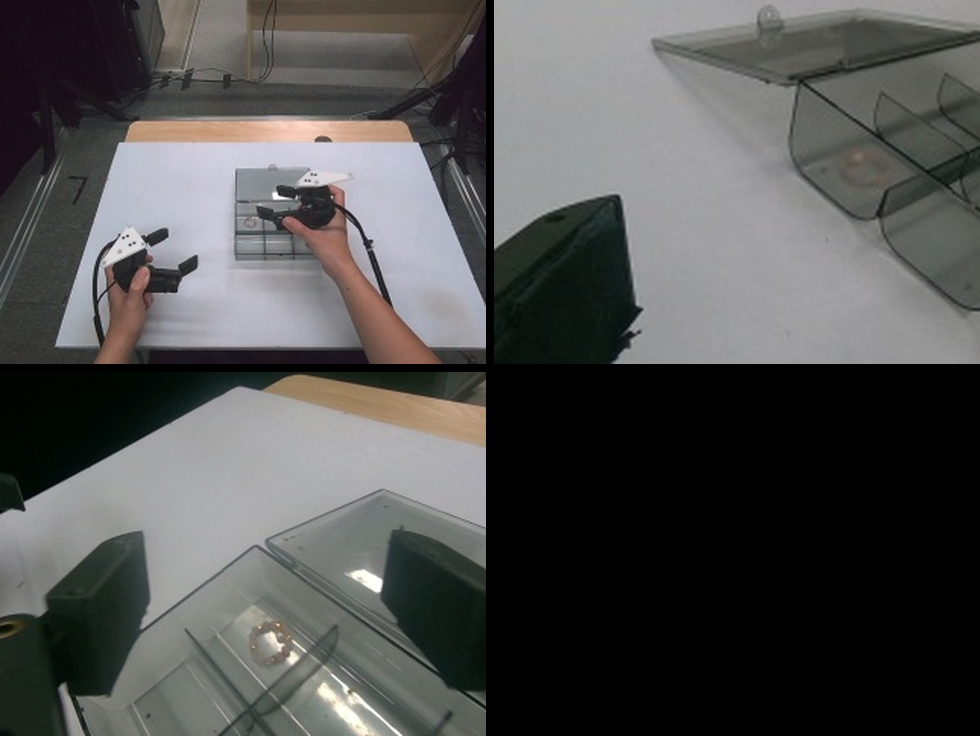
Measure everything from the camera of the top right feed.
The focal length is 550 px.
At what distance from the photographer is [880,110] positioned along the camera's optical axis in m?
0.288

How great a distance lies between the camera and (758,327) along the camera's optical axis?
0.192 meters

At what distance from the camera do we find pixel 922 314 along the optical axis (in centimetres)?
20.1

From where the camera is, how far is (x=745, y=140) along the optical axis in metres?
0.281

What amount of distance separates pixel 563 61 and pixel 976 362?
25.7cm

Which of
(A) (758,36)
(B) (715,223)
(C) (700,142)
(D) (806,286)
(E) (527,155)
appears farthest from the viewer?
(A) (758,36)

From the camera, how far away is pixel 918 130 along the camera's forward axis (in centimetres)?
30.2

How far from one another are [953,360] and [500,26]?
0.300 metres

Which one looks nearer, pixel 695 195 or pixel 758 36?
pixel 695 195

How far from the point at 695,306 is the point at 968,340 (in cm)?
10.2

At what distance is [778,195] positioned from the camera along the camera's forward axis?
24.9 centimetres

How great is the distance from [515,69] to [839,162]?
0.176 meters

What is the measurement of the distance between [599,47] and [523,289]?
0.291 meters

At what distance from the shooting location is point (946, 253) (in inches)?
7.98

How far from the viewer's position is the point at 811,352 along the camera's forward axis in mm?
185

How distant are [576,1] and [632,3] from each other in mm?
34

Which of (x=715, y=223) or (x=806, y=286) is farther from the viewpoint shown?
(x=715, y=223)

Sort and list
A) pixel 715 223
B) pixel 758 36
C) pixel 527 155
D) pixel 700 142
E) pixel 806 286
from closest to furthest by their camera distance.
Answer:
pixel 806 286
pixel 715 223
pixel 527 155
pixel 700 142
pixel 758 36

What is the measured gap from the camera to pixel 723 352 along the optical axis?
0.600ft

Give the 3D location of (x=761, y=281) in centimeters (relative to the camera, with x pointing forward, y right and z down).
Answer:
(20.9, 1.0, 3.8)

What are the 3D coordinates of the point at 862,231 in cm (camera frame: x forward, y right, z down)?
(23.6, 5.5, 2.2)

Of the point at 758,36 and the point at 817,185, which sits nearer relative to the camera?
the point at 817,185

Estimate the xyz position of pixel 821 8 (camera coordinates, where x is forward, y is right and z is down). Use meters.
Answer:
(0.440, 0.069, -0.138)
